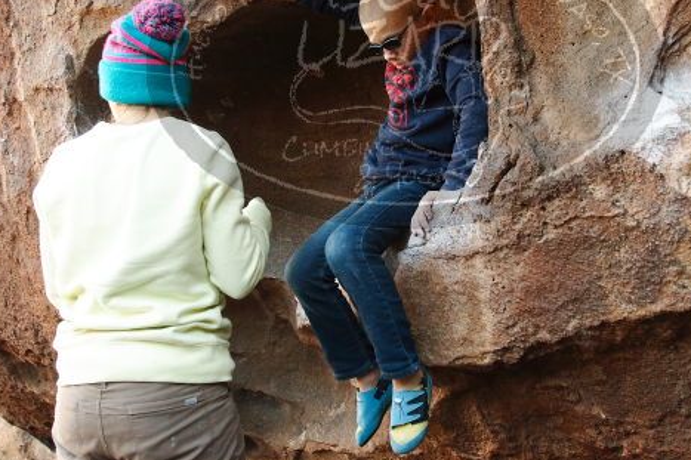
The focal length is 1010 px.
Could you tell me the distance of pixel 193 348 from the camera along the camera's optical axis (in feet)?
6.73

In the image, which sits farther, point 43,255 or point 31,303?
point 31,303

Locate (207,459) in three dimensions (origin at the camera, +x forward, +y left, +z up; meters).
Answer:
(2.07, 0.28, -0.47)

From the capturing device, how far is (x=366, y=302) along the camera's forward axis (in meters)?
2.24

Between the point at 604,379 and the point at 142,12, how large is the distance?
1.30 metres

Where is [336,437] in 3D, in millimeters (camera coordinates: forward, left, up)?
(2874, 24, -588)

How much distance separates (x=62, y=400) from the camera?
6.88ft

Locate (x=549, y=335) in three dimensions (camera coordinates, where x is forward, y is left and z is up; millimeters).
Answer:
(2183, -446, -230)

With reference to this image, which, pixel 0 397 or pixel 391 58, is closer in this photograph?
pixel 391 58

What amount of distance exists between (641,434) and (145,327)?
1153 mm

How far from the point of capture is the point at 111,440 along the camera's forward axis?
2.03 m

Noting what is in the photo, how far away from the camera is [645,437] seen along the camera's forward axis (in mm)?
2310

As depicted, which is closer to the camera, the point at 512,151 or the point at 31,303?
the point at 512,151

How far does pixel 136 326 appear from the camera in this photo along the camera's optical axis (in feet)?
6.62

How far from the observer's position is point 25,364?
11.4ft

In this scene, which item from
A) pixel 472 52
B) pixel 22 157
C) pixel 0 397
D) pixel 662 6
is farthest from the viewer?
pixel 0 397

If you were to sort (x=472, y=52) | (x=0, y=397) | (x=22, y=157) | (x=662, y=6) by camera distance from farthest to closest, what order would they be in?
(x=0, y=397) > (x=22, y=157) > (x=472, y=52) > (x=662, y=6)

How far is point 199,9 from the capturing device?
2.68 metres

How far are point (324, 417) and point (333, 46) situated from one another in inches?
43.5

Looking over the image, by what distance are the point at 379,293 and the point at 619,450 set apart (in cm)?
71

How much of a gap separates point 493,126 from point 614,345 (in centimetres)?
55

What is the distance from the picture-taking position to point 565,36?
6.96 feet

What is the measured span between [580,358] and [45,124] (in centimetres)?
160
